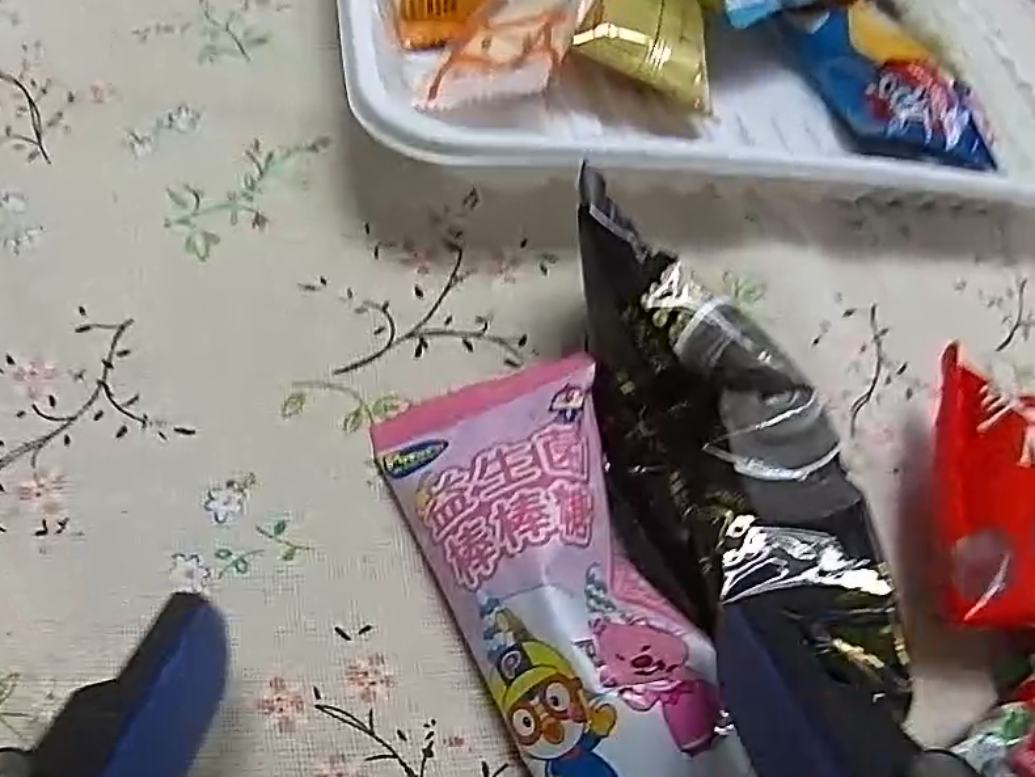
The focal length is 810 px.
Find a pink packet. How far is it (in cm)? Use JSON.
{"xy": [599, 683], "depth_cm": 12.9}
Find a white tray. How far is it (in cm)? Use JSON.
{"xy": [767, 127], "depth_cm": 24.0}
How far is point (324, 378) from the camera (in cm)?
17.6
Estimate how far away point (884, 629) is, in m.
0.125
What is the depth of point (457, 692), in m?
0.146
